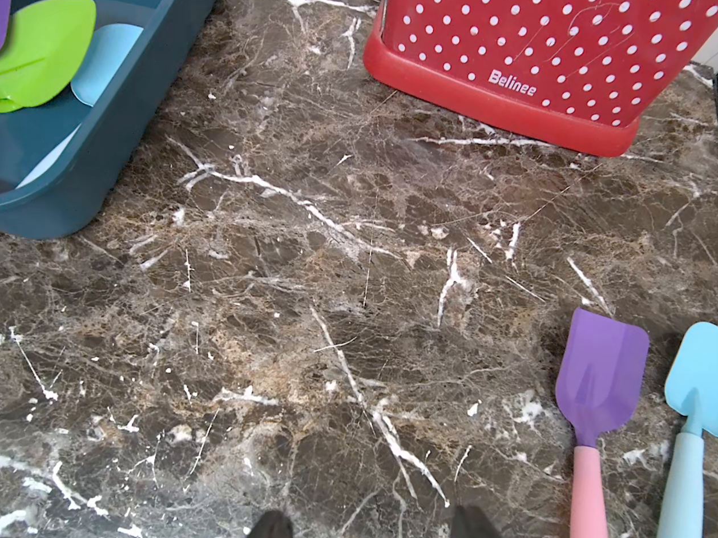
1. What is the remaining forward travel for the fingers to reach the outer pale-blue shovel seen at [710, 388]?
19.7 centimetres
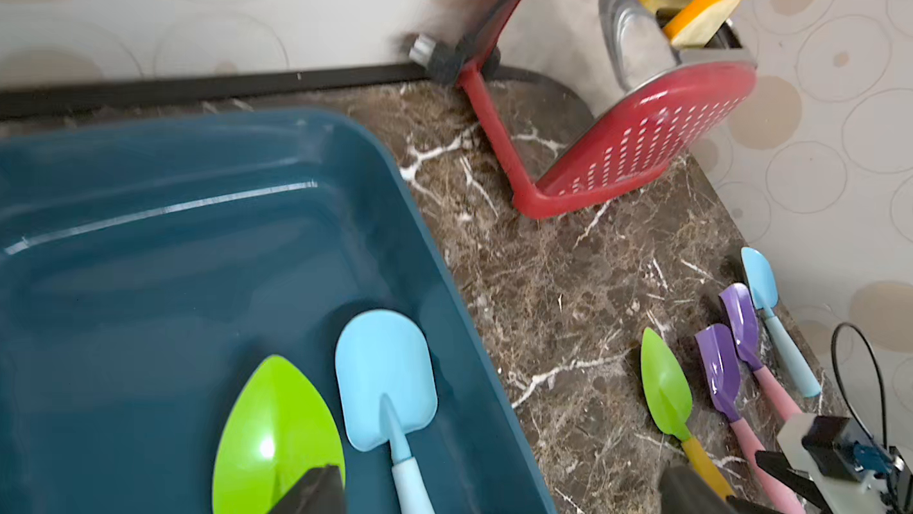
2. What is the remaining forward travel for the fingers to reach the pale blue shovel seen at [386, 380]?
17.5 centimetres
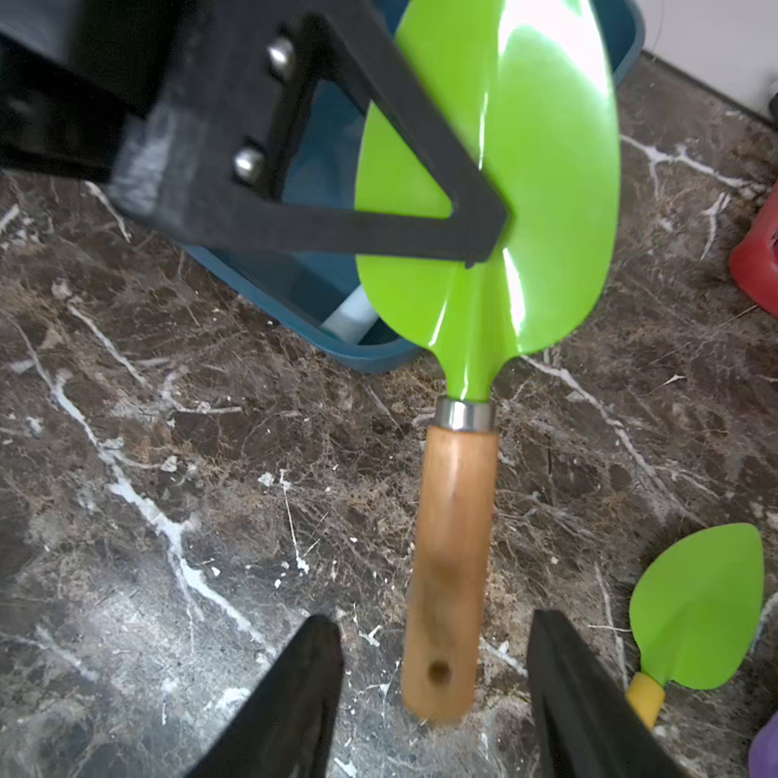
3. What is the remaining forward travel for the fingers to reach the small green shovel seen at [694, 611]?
12.6 centimetres
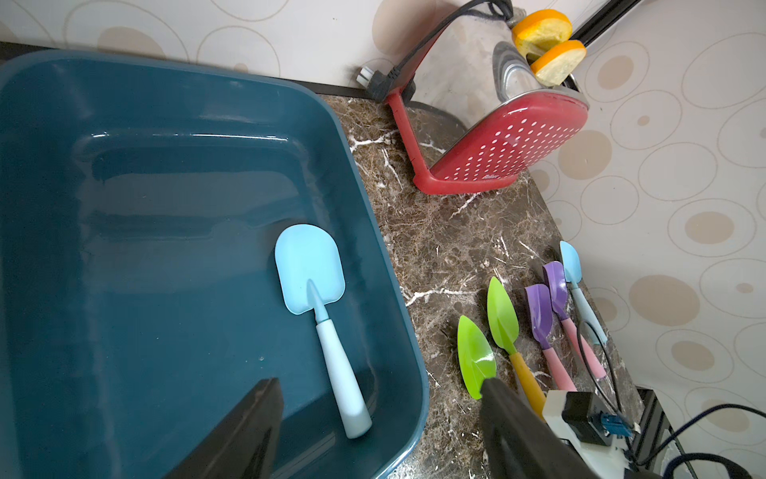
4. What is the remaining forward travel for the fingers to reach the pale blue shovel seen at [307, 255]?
18.8 centimetres
